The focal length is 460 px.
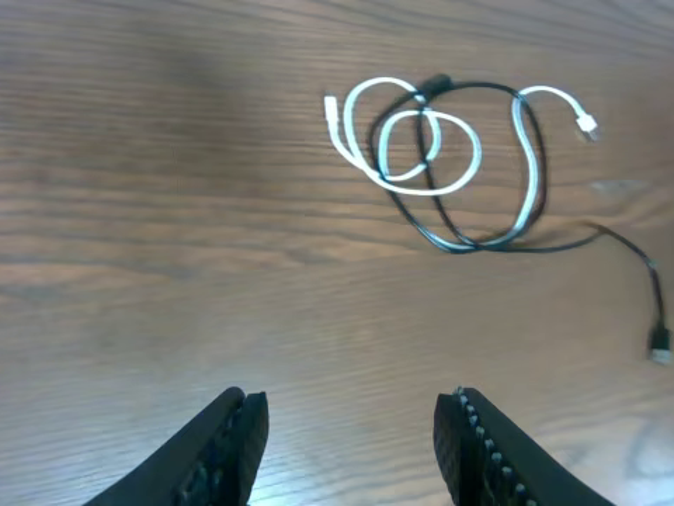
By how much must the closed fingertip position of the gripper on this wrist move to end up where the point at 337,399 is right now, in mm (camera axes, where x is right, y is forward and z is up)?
(-2, 221, -68)

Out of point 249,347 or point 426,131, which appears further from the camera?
point 426,131

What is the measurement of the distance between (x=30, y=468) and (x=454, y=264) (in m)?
0.307

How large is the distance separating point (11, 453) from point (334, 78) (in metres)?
0.323

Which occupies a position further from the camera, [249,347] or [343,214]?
[343,214]

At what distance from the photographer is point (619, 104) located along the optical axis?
0.471 m

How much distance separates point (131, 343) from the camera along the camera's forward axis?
11.08 inches

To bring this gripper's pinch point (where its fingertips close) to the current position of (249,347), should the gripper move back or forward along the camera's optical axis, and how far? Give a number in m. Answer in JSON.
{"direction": "forward", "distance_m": 0.208}

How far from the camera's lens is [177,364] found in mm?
288

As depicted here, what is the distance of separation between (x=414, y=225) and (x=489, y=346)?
0.115 meters

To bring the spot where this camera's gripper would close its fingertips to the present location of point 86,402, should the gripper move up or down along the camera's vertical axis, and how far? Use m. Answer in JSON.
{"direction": "down", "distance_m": 0.053}

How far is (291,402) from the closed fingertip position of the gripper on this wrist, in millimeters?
223

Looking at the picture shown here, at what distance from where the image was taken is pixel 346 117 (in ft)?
1.177

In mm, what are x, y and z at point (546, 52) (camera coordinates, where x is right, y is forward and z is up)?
(211, 448, 201)

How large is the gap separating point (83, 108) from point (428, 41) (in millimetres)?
281

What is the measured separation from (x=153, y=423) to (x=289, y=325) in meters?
0.102

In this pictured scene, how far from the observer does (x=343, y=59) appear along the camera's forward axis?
0.367 meters

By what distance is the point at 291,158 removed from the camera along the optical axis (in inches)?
13.28

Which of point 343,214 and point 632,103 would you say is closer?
point 343,214

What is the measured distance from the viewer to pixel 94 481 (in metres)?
0.263

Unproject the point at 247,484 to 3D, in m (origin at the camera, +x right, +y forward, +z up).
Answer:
(-0.018, 0.093, -0.047)

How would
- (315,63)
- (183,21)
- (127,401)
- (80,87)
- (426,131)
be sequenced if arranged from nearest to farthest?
1. (127,401)
2. (80,87)
3. (183,21)
4. (315,63)
5. (426,131)

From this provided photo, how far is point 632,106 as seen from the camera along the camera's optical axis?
1.566 ft

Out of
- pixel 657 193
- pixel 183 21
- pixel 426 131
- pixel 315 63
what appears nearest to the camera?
pixel 183 21

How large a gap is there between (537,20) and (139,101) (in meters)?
0.388

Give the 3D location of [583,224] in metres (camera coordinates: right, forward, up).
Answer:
(0.234, 0.422, 0.027)

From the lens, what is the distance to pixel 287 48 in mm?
352
